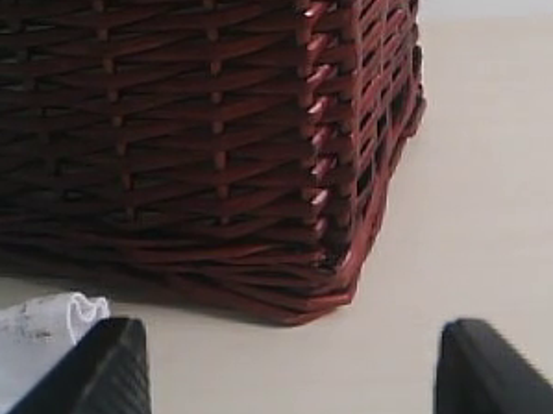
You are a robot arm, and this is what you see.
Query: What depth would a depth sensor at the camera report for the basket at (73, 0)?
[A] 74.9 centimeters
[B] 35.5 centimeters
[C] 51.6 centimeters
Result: [B] 35.5 centimeters
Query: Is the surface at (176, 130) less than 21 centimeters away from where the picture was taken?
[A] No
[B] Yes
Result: [A] No
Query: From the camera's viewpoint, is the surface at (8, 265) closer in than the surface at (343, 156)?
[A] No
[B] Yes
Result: [A] No
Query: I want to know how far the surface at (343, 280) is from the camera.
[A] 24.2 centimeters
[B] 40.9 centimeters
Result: [B] 40.9 centimeters
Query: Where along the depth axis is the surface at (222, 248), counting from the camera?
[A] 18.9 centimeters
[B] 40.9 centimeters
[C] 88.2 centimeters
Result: [B] 40.9 centimeters
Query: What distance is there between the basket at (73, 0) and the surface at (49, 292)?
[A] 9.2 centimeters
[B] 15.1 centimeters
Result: [B] 15.1 centimeters
